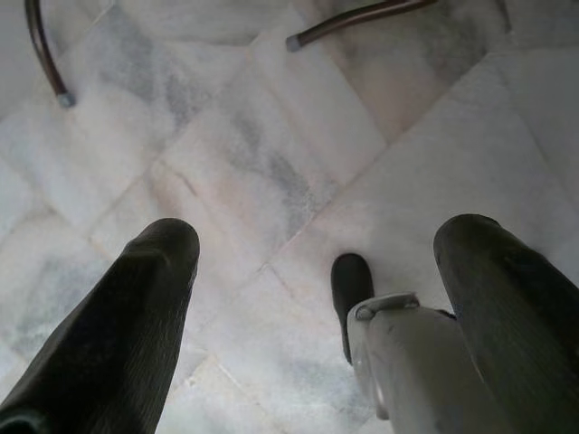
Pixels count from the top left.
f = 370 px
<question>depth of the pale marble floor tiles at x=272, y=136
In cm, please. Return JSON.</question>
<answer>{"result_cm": 62.4}</answer>
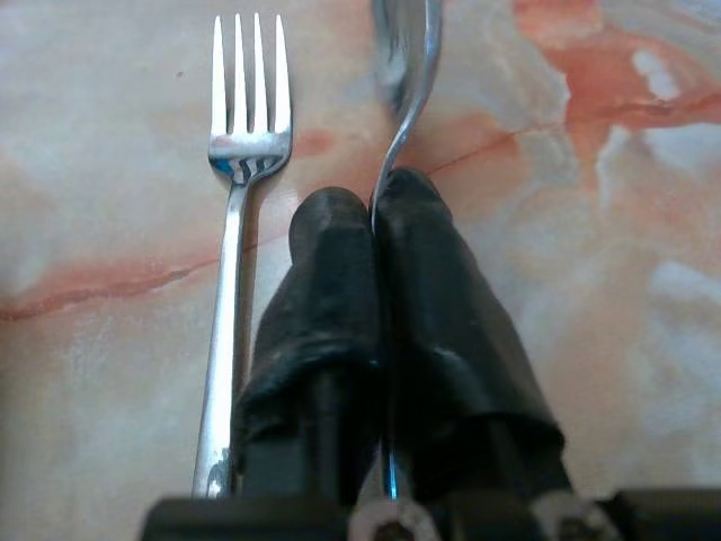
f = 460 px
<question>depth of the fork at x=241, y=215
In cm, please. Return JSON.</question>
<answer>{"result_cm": 11.3}</answer>
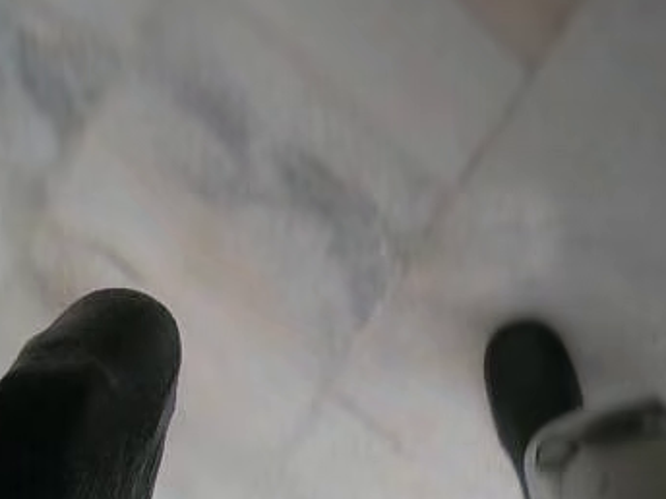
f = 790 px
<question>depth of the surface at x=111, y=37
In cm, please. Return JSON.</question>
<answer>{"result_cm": 62.2}</answer>
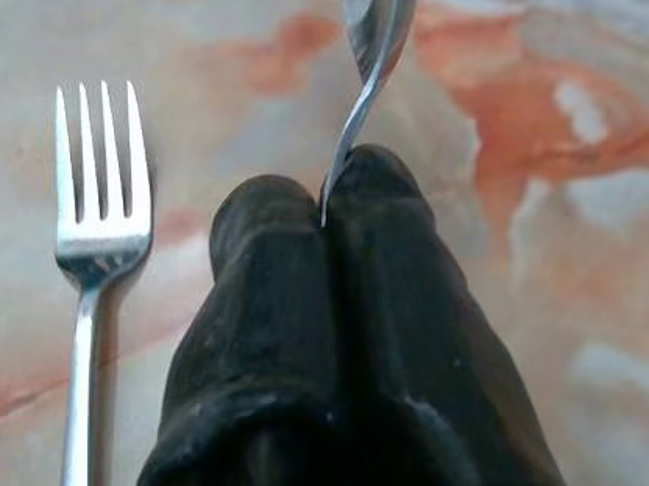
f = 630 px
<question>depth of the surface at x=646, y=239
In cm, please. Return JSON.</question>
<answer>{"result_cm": 14.4}</answer>
